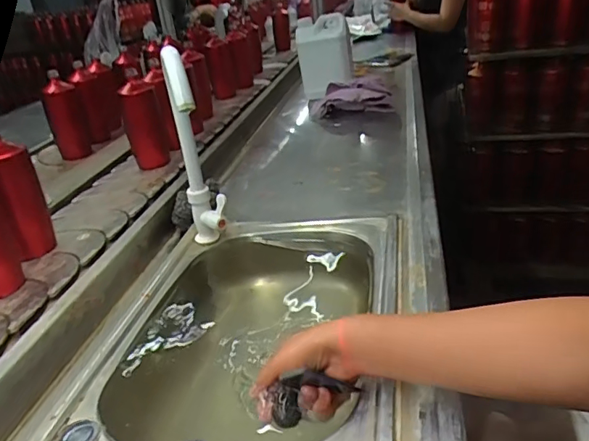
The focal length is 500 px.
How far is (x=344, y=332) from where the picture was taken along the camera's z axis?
0.454 metres

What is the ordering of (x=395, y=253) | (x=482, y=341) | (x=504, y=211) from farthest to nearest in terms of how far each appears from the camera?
(x=504, y=211), (x=395, y=253), (x=482, y=341)

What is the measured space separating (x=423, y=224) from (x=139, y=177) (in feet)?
2.156

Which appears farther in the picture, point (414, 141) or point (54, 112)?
point (54, 112)

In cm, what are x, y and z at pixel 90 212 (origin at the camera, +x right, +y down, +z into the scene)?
(-38.8, -1.4, 95.5)

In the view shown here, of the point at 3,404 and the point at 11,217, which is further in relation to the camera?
the point at 11,217

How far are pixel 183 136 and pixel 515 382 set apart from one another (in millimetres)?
561

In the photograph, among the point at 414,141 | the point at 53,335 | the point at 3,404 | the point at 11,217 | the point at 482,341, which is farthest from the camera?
the point at 414,141

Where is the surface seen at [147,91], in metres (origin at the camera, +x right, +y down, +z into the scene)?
(-0.328, -0.287, 1.121)

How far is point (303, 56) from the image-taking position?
1.699 meters

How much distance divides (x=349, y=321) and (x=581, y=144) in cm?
133.4

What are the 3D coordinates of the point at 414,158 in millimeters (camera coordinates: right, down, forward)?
(249, -129, 1042)

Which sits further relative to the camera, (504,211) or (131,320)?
(504,211)

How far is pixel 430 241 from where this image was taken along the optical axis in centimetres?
71.2

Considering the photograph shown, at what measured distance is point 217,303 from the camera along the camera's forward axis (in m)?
0.774

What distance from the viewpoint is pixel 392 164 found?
3.277 feet

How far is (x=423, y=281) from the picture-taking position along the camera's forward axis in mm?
629

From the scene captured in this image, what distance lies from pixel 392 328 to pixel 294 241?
1.291 ft

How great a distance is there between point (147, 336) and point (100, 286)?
0.428 ft

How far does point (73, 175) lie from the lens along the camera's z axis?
1184 millimetres

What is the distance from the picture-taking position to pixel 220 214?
0.787 metres

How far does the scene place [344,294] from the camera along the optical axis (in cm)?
75.1

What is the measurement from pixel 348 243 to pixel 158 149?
581 millimetres
